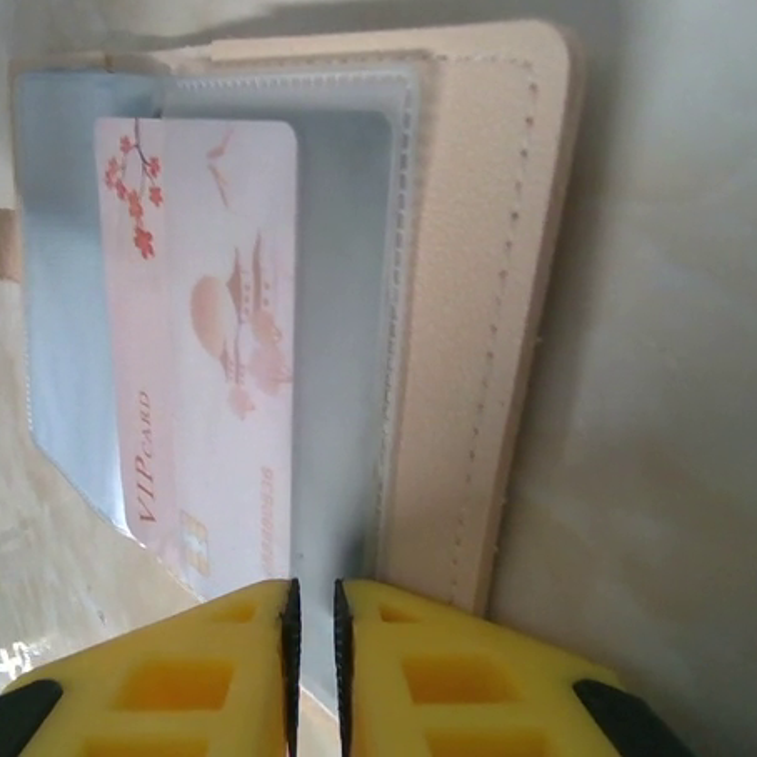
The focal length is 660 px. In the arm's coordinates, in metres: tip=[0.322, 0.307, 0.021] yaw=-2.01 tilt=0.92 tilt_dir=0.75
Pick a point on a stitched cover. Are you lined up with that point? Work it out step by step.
Stitched cover: pixel (474, 290)
Spot straight below the gripper: (333, 606)
Offset right in the picture ≈ 0.024 m
Offset up in the picture ≈ 0.046 m
Picture right, in the arm's axes = (cos(yaw), sin(yaw)) = (cos(-2.01), sin(-2.01)) = (-0.425, -0.905)
Picture up, in the arm's axes = (-sin(yaw), cos(yaw)) = (0.905, -0.425)
Move = offset right · picture right + offset up · picture up = 0.024 · (-0.425, -0.905) + 0.046 · (0.905, -0.425) = (0.031, -0.041) m
New position = tip + move = (0.322, 0.307) + (0.031, -0.041) = (0.353, 0.266) m
Length of the move = √(0.031² + (-0.041)²) = 0.051 m
Lined up (within 0.02 m)? 0.051 ≥ 0.02, so no
